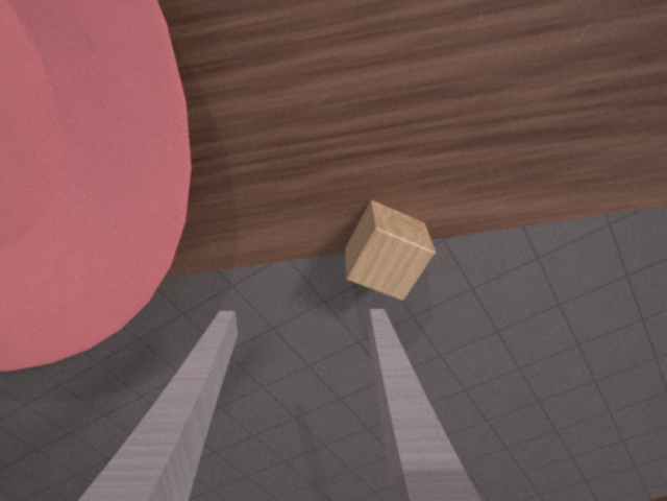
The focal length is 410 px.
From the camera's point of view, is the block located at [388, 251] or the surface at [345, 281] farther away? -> the surface at [345, 281]
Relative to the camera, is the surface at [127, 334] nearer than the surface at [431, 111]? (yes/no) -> no
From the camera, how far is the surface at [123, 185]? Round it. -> approximately 16 cm
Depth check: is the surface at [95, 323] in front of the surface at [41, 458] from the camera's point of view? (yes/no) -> yes
